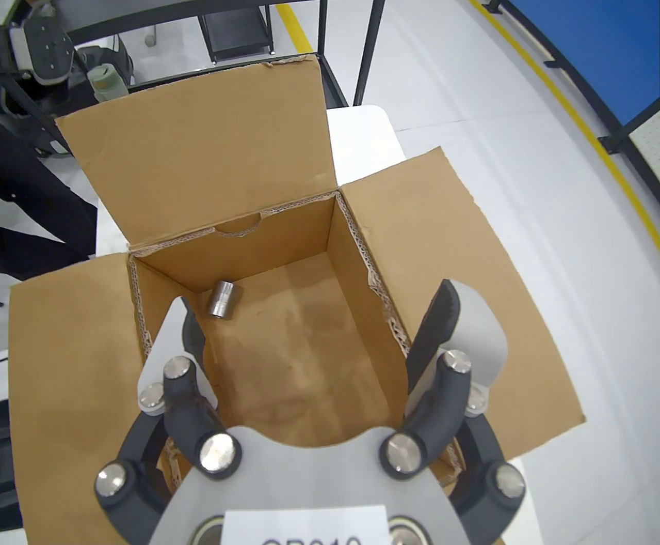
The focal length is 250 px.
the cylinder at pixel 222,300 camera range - 35.0 cm.
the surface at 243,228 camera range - 26.9 cm.
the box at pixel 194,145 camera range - 21.4 cm.
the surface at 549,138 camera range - 152.7 cm.
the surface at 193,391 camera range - 7.5 cm.
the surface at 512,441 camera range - 20.4 cm.
